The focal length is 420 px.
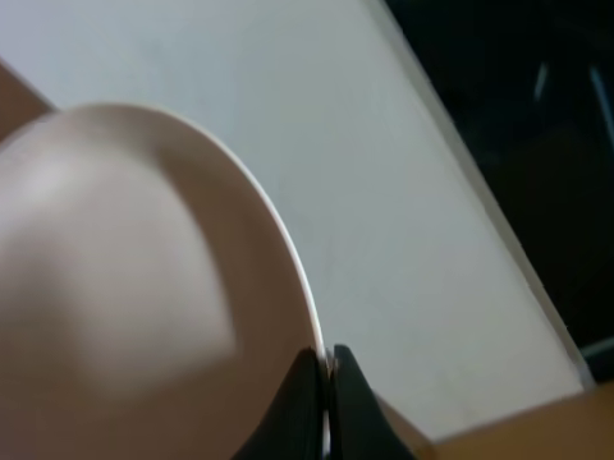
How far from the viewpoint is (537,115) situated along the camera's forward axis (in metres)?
0.576

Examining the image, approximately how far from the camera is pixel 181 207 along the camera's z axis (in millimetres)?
136

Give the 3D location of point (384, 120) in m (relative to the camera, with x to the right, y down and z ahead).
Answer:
(0.096, -0.135, 0.509)

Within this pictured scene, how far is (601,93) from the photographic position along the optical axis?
21.93 inches

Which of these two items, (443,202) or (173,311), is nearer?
(173,311)

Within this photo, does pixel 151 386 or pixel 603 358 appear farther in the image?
pixel 603 358

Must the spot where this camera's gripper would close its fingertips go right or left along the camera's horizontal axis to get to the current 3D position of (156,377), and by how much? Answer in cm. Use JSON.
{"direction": "left", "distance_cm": 5.0}

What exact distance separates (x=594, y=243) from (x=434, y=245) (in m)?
0.298

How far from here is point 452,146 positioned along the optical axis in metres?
0.551

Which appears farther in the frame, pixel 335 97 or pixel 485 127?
pixel 485 127

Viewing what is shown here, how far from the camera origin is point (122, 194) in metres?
0.140

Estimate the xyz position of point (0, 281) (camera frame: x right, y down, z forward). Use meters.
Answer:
(-0.105, 0.018, 0.144)

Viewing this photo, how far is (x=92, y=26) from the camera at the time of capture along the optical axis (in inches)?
16.92

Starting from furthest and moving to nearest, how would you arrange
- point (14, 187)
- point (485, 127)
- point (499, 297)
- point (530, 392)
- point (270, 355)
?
point (530, 392), point (499, 297), point (485, 127), point (14, 187), point (270, 355)

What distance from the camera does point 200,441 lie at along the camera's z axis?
0.123 meters

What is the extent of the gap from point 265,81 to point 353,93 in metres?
0.104

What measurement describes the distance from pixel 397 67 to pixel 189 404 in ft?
1.469

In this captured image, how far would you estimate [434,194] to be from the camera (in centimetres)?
57.9

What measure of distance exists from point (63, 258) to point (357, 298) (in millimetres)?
583

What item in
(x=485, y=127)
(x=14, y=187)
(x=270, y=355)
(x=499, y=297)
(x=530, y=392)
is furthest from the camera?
(x=530, y=392)

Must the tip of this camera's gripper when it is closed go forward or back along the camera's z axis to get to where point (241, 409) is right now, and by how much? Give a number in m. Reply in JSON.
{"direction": "forward", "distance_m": 0.026}

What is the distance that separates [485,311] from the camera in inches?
28.58

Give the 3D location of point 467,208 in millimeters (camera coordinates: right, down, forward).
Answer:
(234, -31, 599)

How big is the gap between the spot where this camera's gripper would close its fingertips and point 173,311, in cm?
6.1

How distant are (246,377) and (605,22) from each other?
63.6cm

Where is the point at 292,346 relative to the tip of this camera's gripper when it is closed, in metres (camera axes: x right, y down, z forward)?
(-0.006, -0.002, 0.020)
